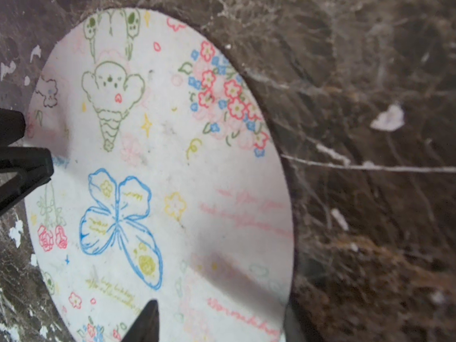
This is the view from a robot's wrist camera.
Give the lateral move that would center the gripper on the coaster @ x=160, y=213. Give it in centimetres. left by 3.2
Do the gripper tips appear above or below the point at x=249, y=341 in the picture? above
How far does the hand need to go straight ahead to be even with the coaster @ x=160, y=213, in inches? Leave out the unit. 1.2
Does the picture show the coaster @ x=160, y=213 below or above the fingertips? above
